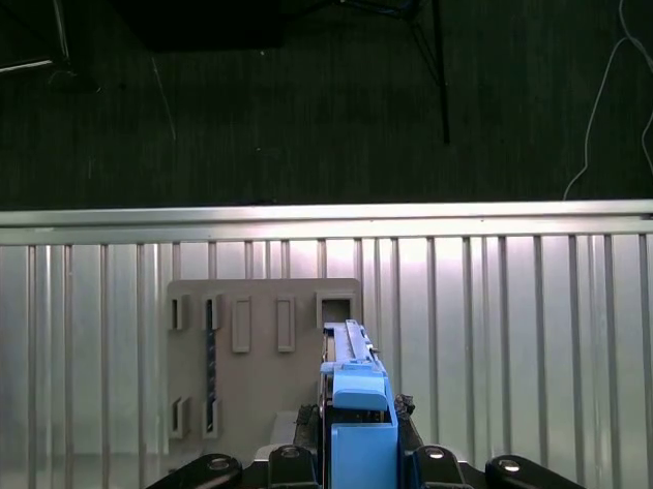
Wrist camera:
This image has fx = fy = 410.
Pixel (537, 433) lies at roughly 0.44 meters from the camera.
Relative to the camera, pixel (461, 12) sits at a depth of 1.24 meters.
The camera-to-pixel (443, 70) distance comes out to 1.12 meters.
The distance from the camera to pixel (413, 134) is 1.23 meters.
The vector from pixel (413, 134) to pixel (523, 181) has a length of 0.36 meters.
